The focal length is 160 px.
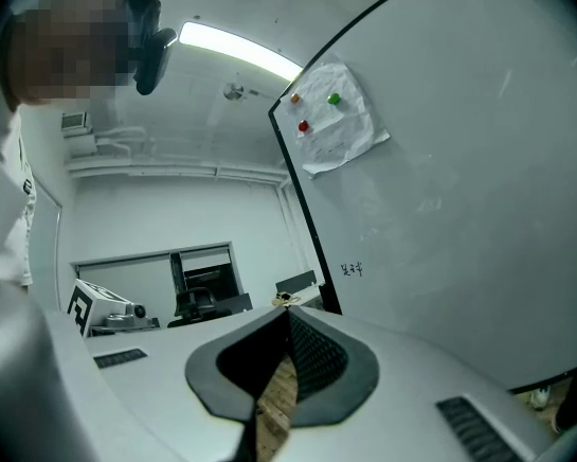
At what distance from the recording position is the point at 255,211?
8.961 feet

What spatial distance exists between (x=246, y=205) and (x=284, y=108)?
2358mm

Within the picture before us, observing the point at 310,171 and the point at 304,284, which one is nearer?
the point at 310,171

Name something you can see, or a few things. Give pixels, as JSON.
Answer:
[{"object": "whiteboard", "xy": [460, 203]}]

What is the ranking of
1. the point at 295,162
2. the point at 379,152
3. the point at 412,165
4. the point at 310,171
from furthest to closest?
1. the point at 295,162
2. the point at 310,171
3. the point at 379,152
4. the point at 412,165

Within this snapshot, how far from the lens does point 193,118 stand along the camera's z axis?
6.144 ft

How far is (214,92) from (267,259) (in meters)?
2.591

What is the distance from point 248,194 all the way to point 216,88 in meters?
1.724

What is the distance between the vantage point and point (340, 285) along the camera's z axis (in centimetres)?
34.6

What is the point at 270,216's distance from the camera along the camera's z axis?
286.3 cm

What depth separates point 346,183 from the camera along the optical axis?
311mm

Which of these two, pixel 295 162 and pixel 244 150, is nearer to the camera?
pixel 295 162

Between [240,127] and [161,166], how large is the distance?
144.8 cm

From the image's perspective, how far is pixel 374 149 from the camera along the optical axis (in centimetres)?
25.8

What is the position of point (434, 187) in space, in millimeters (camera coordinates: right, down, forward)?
(230, -68, 194)

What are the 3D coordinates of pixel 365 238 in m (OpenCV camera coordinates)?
(0.151, 0.016, 0.294)

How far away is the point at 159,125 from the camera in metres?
1.708

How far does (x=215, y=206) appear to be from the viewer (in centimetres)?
235.3
